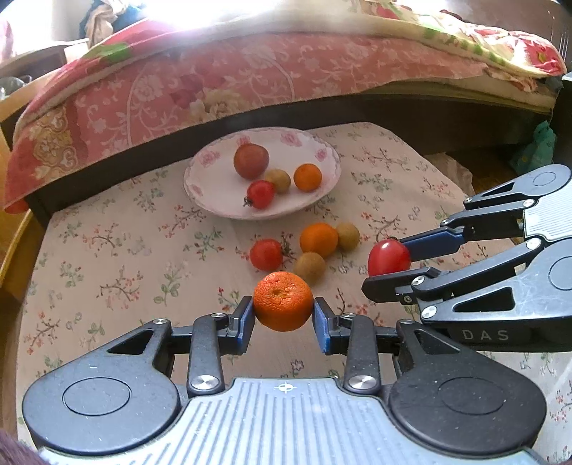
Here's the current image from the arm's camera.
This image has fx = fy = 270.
(1) Which one's nearer, the dark red fruit located at x=251, y=160 or point x=457, y=59?
Solution: The dark red fruit located at x=251, y=160.
(2) Which one's nearer, the small brown fruit located at x=279, y=179 or the orange mandarin located at x=282, y=301?
Solution: The orange mandarin.
(3) Which one's nearer, point x=275, y=313 or the pink floral blanket located at x=214, y=89?
Solution: Point x=275, y=313.
(4) Which one's nearer, point x=116, y=363 or the tomato located at x=260, y=194?
Solution: Point x=116, y=363.
(5) Which one's nearer, point x=104, y=312 or point x=478, y=140?
Solution: Point x=104, y=312.
